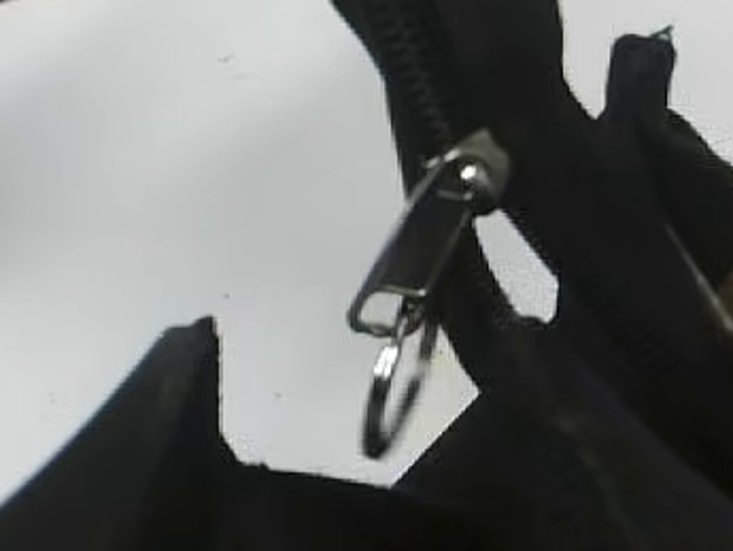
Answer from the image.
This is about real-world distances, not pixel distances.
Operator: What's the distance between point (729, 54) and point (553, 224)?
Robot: approx. 26.7 centimeters
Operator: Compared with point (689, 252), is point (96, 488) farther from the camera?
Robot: no
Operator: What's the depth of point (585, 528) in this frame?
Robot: approx. 8.1 centimeters
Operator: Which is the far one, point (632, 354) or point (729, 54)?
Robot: point (729, 54)
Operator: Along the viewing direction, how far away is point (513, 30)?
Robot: approx. 11.2 centimeters
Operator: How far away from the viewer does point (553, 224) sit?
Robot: approx. 12.6 centimeters
